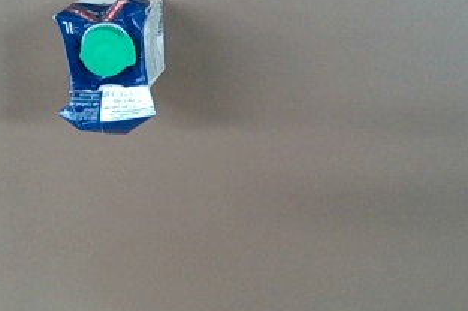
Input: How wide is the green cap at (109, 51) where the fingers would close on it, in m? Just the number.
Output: 0.035
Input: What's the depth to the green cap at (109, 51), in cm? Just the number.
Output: 36.3
